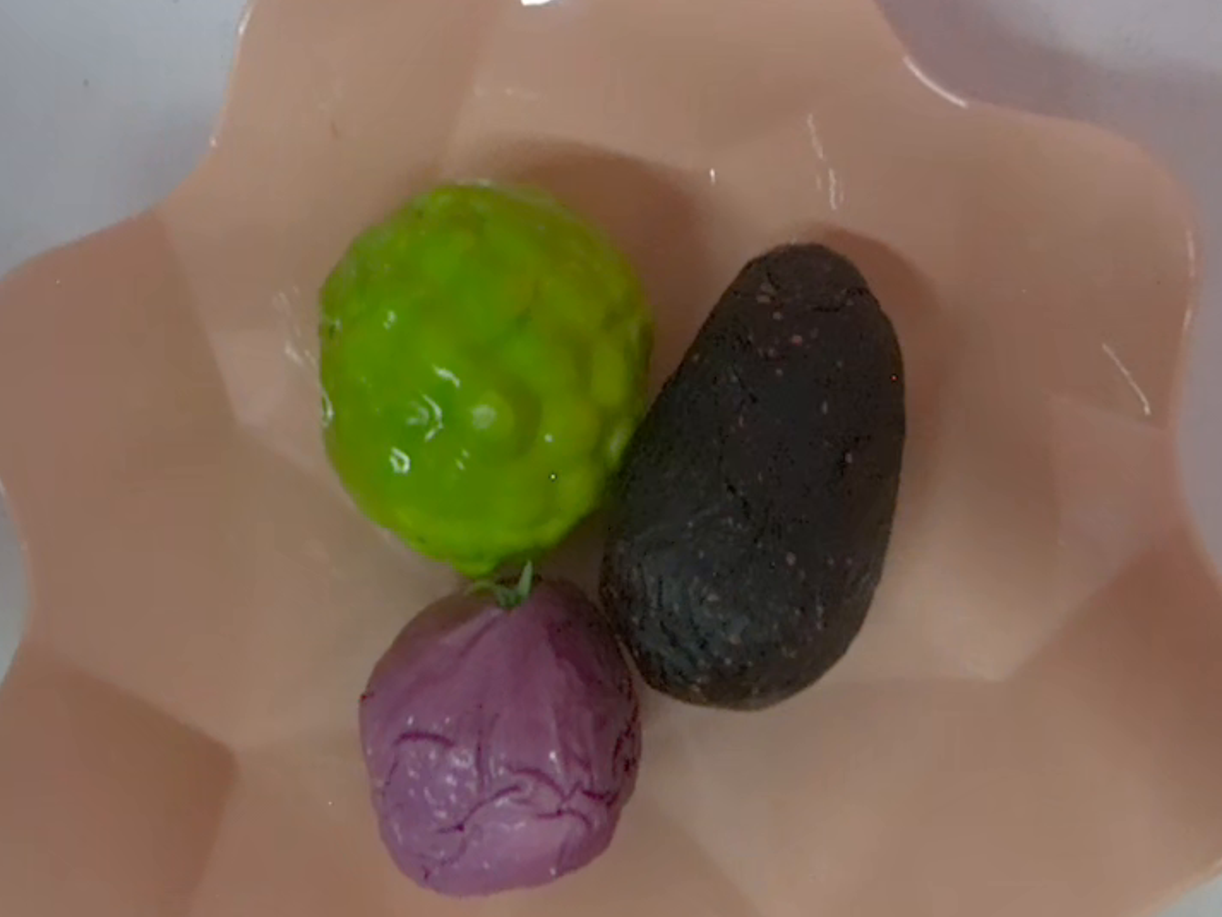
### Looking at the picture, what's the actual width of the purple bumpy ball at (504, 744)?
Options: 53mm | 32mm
53mm

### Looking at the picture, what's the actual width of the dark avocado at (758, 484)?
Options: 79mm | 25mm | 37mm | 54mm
54mm

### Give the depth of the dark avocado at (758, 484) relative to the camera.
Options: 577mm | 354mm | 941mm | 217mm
217mm

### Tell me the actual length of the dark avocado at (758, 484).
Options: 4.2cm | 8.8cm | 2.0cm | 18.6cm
8.8cm

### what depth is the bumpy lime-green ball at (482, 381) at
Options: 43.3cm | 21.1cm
21.1cm

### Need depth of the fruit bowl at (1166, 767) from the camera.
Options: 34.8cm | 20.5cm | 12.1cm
20.5cm

